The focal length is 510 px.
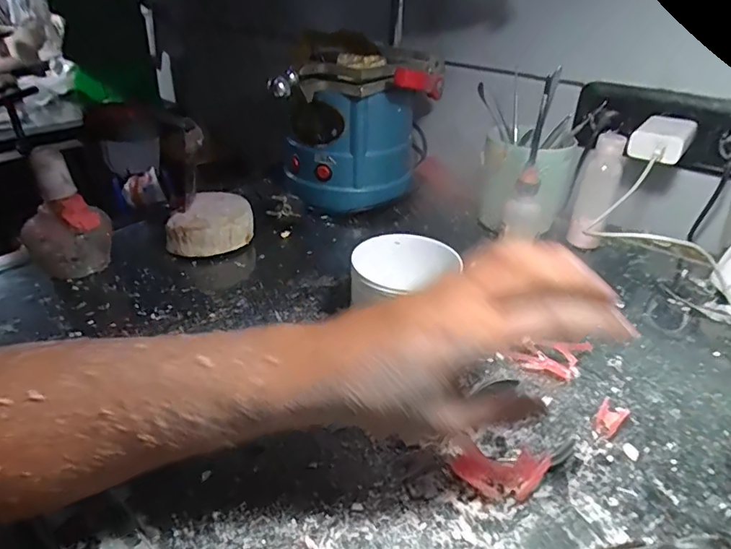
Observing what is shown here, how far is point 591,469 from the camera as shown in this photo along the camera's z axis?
327mm

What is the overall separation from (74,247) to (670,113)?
64.5cm

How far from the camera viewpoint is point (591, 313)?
268 millimetres

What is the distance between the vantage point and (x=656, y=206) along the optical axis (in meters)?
0.645

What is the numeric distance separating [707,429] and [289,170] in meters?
0.521

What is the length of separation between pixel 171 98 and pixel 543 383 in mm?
1078

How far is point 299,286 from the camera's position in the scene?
19.60 inches

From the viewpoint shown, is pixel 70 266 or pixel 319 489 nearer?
pixel 319 489

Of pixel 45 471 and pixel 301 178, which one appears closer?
pixel 45 471

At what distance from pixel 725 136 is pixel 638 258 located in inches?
6.46

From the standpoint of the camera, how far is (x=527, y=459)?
0.311m

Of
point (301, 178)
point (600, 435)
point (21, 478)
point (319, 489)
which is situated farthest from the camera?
point (301, 178)

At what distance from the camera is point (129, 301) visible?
478 mm

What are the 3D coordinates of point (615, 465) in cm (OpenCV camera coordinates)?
(16.2, 12.4, 33.1)

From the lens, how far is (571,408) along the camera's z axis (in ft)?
1.223

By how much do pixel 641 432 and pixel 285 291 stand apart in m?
0.317

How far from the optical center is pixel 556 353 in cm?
42.3

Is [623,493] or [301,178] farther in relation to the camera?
[301,178]

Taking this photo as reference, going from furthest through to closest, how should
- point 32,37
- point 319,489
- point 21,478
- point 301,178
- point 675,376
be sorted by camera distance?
point 32,37, point 301,178, point 675,376, point 319,489, point 21,478

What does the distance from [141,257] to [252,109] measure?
903 millimetres

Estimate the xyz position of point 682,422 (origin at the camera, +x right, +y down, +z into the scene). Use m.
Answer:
(0.227, 0.106, 0.365)

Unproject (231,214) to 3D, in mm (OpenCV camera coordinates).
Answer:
(-143, -64, 542)

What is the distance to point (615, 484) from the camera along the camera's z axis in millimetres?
319
